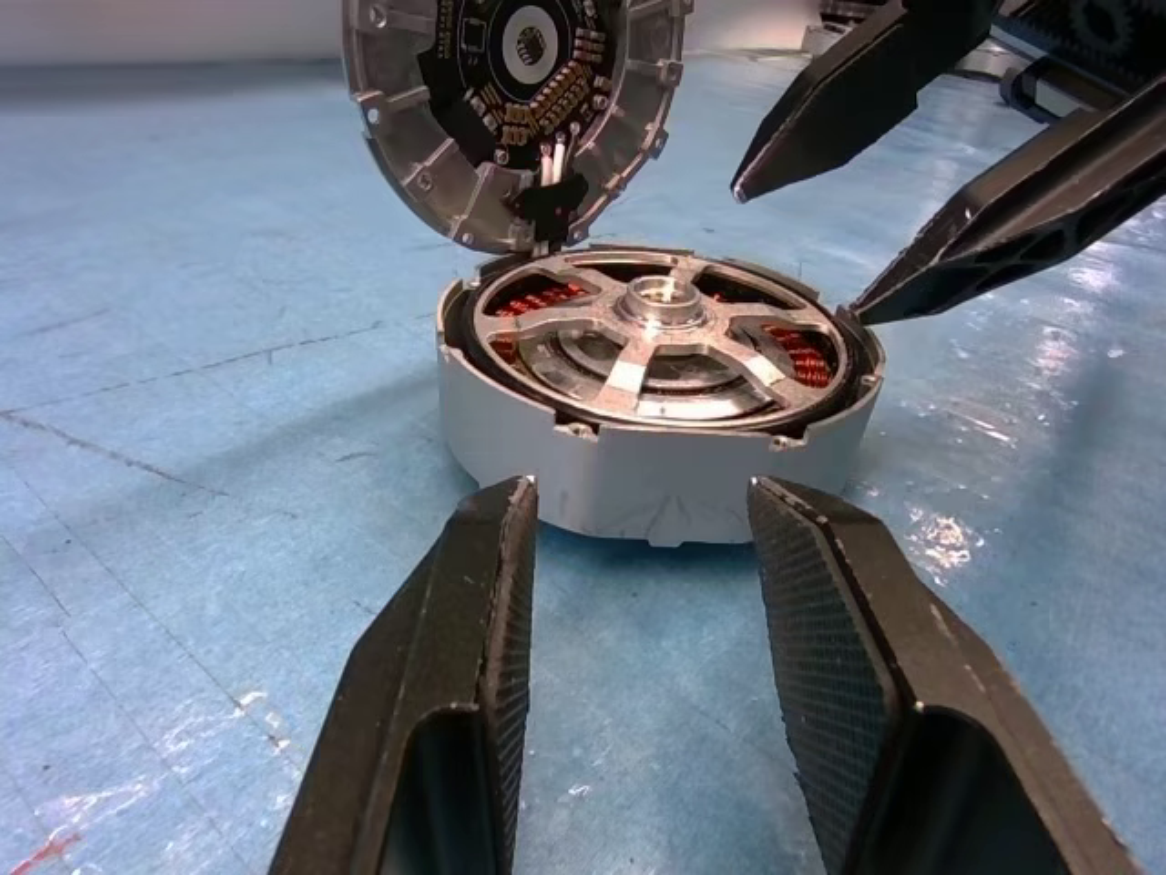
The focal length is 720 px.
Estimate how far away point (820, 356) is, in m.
0.147
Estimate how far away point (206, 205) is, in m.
0.291
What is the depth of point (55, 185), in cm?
29.2
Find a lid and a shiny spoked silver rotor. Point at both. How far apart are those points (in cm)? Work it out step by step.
Lid: pixel (512, 113), depth: about 15.6 cm
Shiny spoked silver rotor: pixel (645, 347), depth: about 13.9 cm
Difference in the image plane: about 6.0 cm
Depth difference = 15.6 - 13.9 = 1.7 cm
Distance = sqrt(difference in the image plane^2 + depth difference^2) = sqrt(6.0^2 + 1.7^2) = 6.2 cm
